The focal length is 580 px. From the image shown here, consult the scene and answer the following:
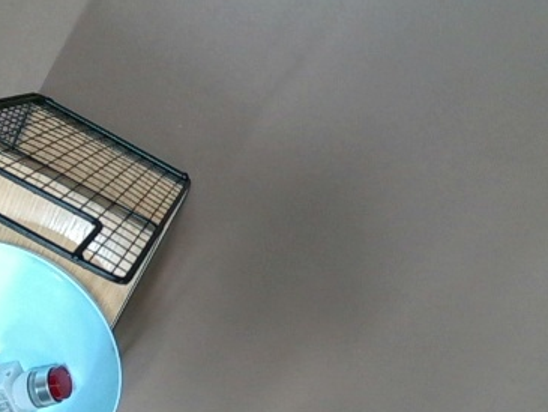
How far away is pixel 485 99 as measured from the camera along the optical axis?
1.684 feet

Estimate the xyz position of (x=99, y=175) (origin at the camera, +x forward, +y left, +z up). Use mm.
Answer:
(409, 124, 22)

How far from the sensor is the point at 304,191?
53.4cm

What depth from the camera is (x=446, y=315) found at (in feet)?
1.86

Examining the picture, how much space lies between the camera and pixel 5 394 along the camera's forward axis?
365 millimetres

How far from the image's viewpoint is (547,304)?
0.56 meters

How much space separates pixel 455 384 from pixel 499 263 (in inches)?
5.24

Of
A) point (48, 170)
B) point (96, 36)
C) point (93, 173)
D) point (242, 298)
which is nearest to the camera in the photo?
point (48, 170)

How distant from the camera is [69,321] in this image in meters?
0.38

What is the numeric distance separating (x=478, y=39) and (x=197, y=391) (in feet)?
1.38

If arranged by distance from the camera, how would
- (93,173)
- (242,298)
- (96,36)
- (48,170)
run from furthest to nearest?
(242,298), (96,36), (93,173), (48,170)

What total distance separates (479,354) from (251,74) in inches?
13.70

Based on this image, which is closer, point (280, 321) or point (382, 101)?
point (382, 101)

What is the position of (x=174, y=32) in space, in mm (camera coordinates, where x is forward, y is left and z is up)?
(497, 84, 146)

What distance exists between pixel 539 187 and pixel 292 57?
0.808ft

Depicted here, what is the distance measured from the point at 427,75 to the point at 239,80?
15.8 cm

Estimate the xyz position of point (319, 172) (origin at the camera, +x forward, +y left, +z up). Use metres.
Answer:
(0.530, -0.039, 0.030)

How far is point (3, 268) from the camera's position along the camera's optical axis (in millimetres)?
374

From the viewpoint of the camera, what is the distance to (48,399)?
36.6 centimetres

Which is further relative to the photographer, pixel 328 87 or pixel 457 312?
pixel 457 312

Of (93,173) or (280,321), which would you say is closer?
(93,173)

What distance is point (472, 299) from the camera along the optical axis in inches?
22.17

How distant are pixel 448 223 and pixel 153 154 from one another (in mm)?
275
